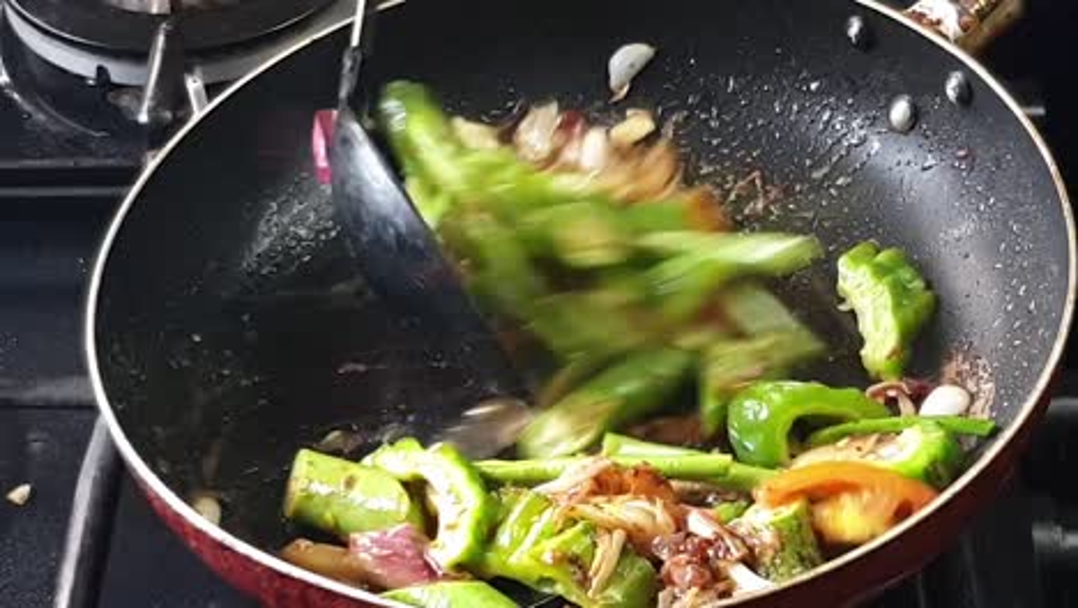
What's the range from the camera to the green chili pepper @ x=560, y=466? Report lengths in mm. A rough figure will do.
About 706 mm
